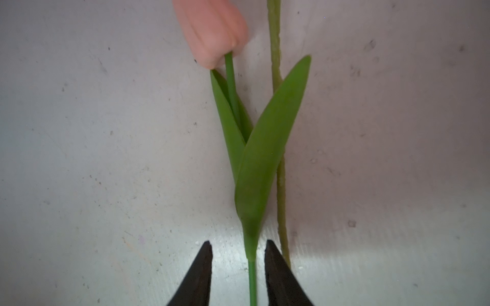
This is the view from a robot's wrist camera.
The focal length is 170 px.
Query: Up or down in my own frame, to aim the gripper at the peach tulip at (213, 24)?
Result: Up.
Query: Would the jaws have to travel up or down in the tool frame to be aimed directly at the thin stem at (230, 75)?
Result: Up.
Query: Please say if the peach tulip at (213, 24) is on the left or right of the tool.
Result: Left.
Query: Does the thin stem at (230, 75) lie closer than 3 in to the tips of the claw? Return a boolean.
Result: False
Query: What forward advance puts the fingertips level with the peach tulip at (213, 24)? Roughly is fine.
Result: 5 cm.
